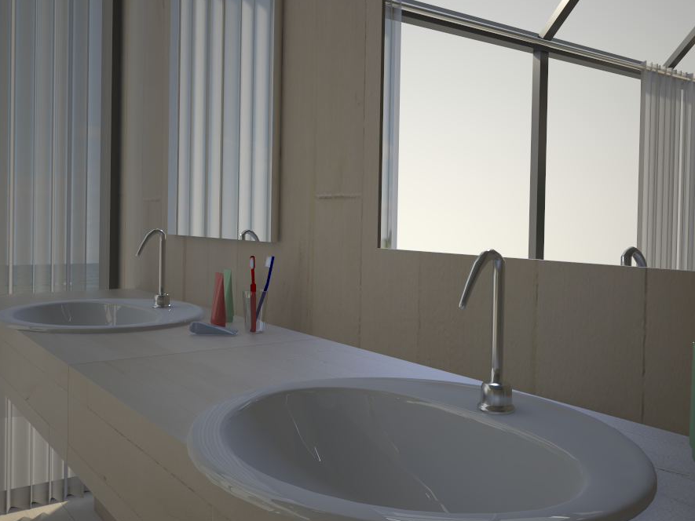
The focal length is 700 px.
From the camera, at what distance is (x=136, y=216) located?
2.50m

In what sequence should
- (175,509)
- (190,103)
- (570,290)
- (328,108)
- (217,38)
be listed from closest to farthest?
(175,509), (570,290), (328,108), (217,38), (190,103)

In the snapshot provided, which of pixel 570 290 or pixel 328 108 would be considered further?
pixel 328 108

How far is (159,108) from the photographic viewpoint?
231cm

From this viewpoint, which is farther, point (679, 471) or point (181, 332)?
point (181, 332)

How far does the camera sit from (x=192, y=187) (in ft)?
6.68

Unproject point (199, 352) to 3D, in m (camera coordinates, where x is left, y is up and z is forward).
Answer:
(0.29, -0.18, 1.36)

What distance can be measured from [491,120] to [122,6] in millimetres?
1960

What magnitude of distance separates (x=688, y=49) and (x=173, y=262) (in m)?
1.70

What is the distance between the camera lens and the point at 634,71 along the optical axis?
92 cm

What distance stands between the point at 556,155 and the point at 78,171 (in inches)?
75.6

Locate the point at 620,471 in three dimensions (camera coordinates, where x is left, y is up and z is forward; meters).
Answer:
(-0.28, -0.21, 0.72)

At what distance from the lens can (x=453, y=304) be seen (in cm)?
121

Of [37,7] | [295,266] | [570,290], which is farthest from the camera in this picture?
[37,7]

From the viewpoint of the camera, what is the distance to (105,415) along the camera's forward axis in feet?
3.48

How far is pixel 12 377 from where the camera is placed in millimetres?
1629

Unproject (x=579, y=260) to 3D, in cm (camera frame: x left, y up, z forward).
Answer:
(-34, 0, 100)

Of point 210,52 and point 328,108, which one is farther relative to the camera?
point 210,52

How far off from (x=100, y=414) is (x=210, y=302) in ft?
3.06

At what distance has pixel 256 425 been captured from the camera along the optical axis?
3.16ft

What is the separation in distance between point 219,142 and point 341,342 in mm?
723

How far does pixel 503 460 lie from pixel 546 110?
515 mm

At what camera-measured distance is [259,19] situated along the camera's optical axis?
1696 millimetres
